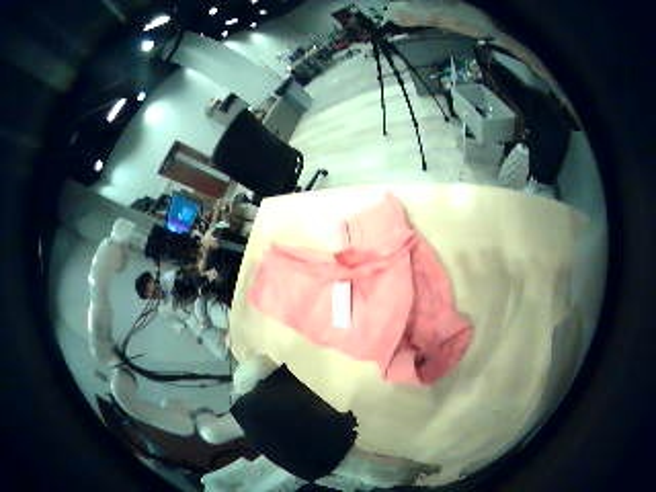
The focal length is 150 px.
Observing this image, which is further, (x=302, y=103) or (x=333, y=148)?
(x=302, y=103)

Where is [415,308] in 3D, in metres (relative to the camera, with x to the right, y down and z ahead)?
(0.160, 0.116, 0.233)

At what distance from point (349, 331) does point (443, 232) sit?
0.264m

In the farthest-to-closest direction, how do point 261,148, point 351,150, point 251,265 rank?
point 351,150 > point 261,148 > point 251,265

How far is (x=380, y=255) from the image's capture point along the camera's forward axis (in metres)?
0.261

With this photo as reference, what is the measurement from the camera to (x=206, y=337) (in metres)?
1.050

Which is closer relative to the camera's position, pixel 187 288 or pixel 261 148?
pixel 187 288

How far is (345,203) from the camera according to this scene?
0.401 m

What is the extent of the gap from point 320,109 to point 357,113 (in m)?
1.106

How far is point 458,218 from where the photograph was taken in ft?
0.742

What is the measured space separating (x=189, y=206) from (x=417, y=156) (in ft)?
7.485

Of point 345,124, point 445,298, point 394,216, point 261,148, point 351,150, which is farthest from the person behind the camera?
point 345,124

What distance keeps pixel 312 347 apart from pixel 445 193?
46.0cm

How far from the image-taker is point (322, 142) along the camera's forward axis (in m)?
1.846

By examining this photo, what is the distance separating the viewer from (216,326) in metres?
1.139

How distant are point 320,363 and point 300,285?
0.668ft

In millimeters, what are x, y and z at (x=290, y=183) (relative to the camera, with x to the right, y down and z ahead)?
(-253, -449, 1129)

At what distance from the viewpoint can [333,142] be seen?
5.626 feet

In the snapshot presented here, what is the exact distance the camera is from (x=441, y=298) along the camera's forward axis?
0.208 m

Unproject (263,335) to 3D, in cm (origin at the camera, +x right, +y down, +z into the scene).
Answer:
(-20.6, 32.2, 46.5)

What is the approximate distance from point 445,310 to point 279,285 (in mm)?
412

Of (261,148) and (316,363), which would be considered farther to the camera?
(261,148)

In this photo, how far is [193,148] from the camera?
2639mm
